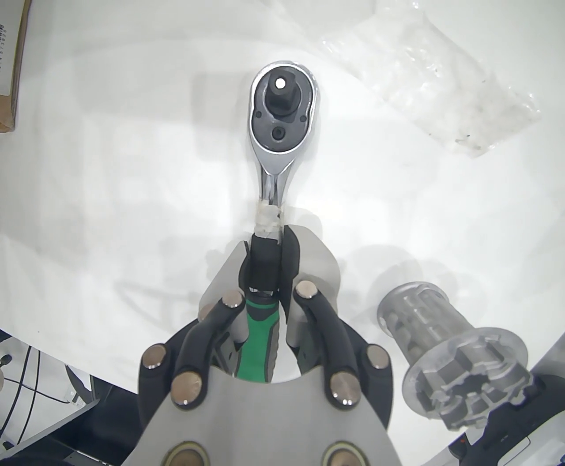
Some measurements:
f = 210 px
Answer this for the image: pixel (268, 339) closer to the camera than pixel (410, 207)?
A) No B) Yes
B
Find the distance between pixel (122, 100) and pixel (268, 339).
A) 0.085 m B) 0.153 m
B
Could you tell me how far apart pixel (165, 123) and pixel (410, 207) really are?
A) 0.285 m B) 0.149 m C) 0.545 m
B
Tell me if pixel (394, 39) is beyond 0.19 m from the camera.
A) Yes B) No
B
